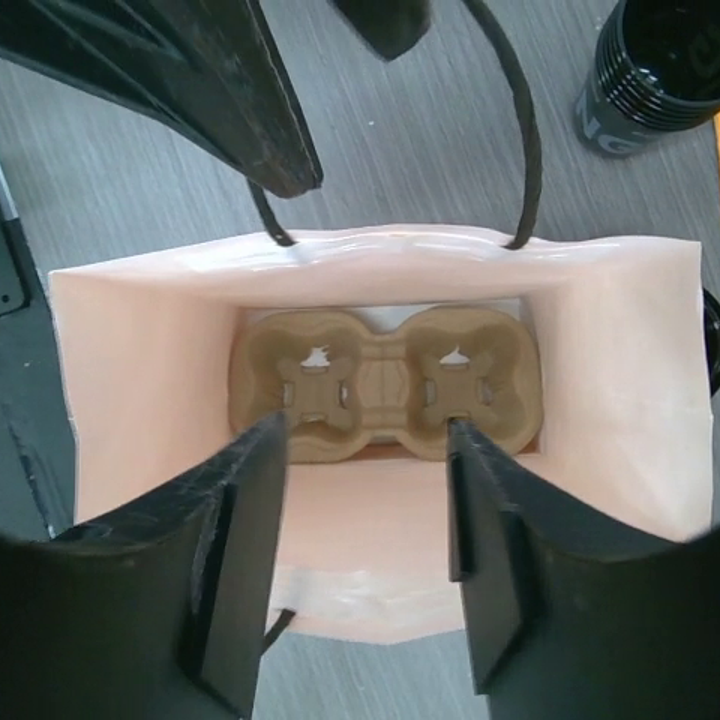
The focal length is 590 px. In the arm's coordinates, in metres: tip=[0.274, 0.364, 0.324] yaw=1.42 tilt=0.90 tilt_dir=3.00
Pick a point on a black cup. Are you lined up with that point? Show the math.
Black cup: pixel (675, 60)
Spot straight below the gripper: (375, 394)
Gap right in the image ~ 0.200 m
Gap up in the image ~ 0.225 m
Image right, in the arm's axes = (cos(yaw), sin(yaw)) = (cos(1.42), sin(1.42)) = (0.150, 0.989)
Image up, in the arm's axes = (-sin(yaw), cos(yaw)) = (-0.989, 0.150)
Move = gap right * image right + gap up * image up = 0.200 * (0.150, 0.989) + 0.225 * (-0.989, 0.150) = (-0.193, 0.232) m
Target = tip + move = (0.274, 0.364) + (-0.193, 0.232) = (0.081, 0.596) m
Length of the move = sqrt((-0.193)**2 + 0.232**2) = 0.302 m
Lined up (within 0.02 m)? 0.302 >= 0.02, so no
